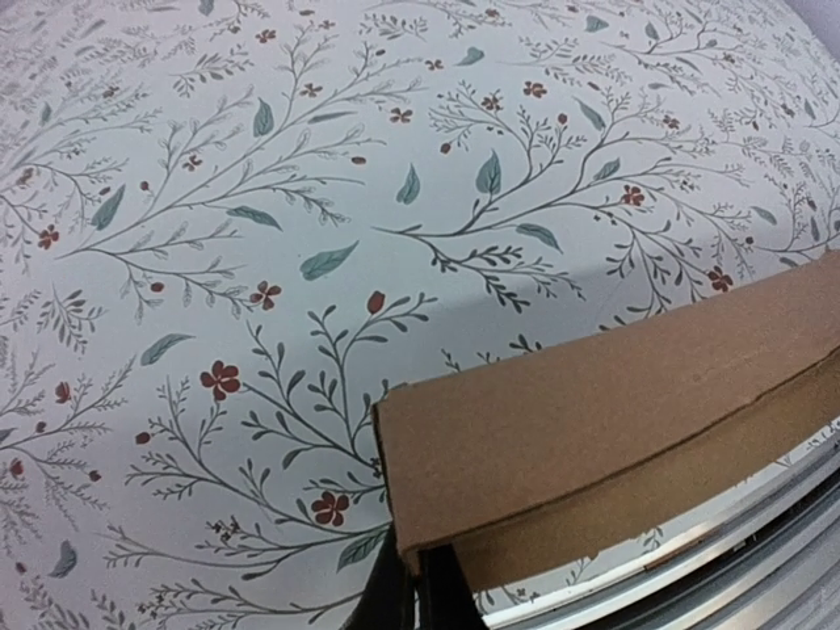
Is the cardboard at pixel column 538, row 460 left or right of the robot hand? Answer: Right.
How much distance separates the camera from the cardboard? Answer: 0.081 m.
